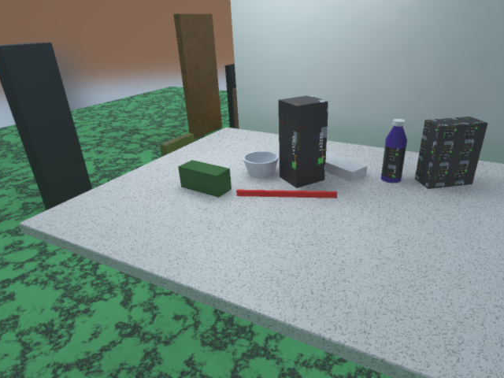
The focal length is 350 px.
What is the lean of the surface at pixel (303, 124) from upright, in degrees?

0

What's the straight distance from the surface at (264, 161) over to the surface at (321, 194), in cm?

26.6

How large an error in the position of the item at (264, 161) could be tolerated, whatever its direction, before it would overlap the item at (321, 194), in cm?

10.0

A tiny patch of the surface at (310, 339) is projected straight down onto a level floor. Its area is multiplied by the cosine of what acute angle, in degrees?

90

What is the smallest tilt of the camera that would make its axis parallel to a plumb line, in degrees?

64

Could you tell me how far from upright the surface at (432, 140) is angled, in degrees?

0

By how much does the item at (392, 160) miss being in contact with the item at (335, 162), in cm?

4.2

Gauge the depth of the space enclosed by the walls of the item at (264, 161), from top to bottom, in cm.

5.0

